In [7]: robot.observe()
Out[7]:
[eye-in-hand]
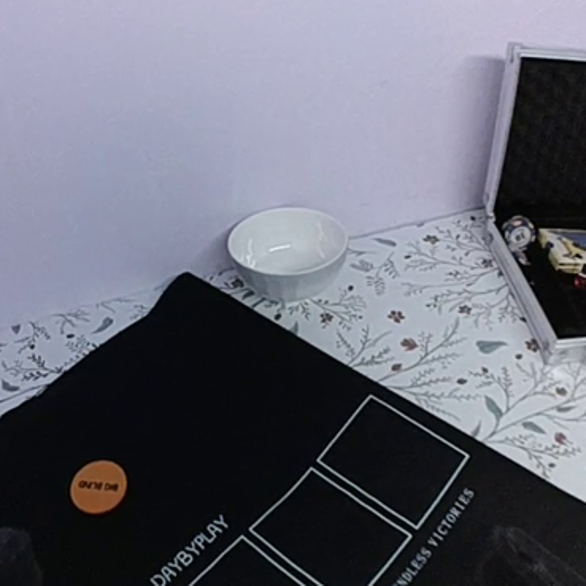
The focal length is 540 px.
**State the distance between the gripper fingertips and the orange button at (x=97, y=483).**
From the fingertips, the distance to the orange button at (x=97, y=483) comes to 351mm.

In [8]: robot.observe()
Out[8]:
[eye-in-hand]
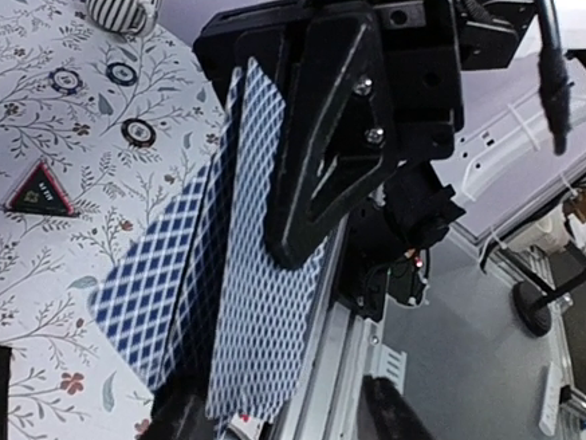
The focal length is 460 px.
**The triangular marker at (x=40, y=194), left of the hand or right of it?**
The side of the gripper that the triangular marker at (x=40, y=194) is on is the left.

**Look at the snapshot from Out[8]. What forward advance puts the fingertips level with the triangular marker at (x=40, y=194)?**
The fingertips would draw level with the triangular marker at (x=40, y=194) after a forward move of 244mm.

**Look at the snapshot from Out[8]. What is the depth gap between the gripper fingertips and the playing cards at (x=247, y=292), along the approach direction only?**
Ignoring sideways offset, the playing cards at (x=247, y=292) are ahead of the fingertips along the gripper's axis by 21mm.

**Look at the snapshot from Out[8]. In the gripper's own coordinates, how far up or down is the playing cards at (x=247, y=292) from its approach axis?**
The up/down move of the end effector in its own frame that lines it up with the playing cards at (x=247, y=292) is 13mm up.

